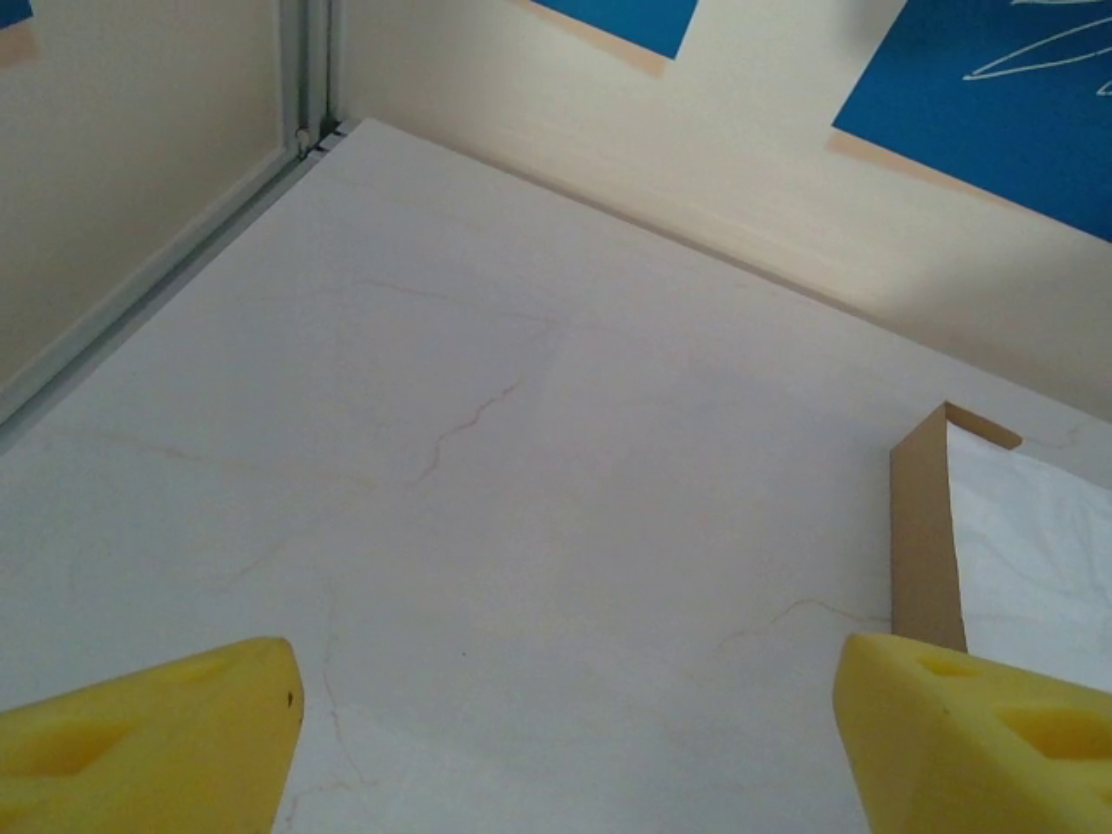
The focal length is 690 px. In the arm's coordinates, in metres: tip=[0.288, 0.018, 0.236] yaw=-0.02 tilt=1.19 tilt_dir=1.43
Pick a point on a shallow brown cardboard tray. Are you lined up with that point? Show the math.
Shallow brown cardboard tray: pixel (925, 556)
Spot straight below the gripper: below the image
Gap right in the image ≈ 0.273 m
Gap up in the image ≈ 0.162 m
Image right, in the arm's axes = (cos(yaw), sin(yaw)) = (cos(-0.02), sin(-0.02)) = (1.000, -0.020)
Image up, in the arm's axes = (-sin(yaw), cos(yaw)) = (0.020, 1.000)
Move = gap right × image right + gap up × image up = 0.273 × (1.000, -0.020) + 0.162 × (0.020, 1.000) = (0.276, 0.157) m
New position = tip + move = (0.288, 0.018) + (0.276, 0.157) = (0.564, 0.175) m
Length of the move = √(0.276² + 0.157²) = 0.318 m
Lined up (within 0.02 m)? 0.318 ≥ 0.02, so no
